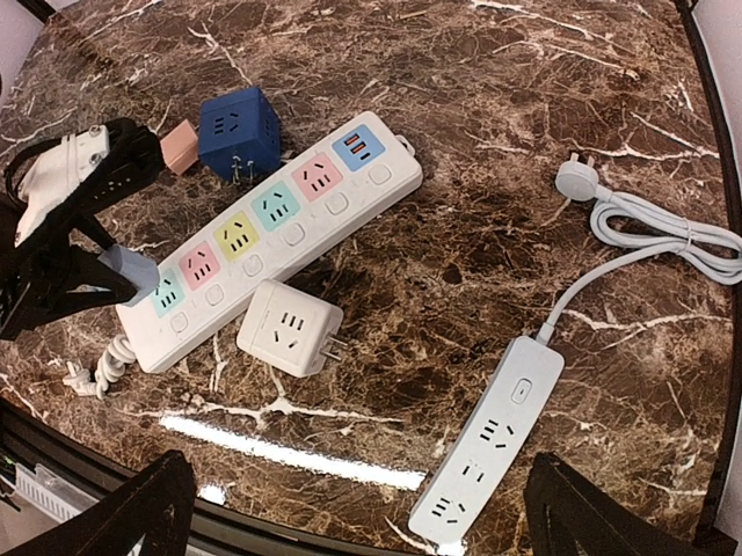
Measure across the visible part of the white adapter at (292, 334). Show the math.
Actual size ≈ 5.6 cm
Edge pixels: (279, 368), (309, 295)
Apparent size = √((309 − 279)² + (368 − 295)²) = 79 px
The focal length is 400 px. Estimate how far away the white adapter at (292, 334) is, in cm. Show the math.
Depth = focal length × actual size ÷ apparent size = 400 × 5.6 ÷ 79 = 28.4 cm
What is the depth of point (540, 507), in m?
0.08
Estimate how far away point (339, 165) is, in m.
0.32
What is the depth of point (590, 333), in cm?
29.0
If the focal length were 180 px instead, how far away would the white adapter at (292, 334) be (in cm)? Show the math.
Depth = focal length × actual size ÷ apparent size = 180 × 5.6 ÷ 79 = 12.8 cm
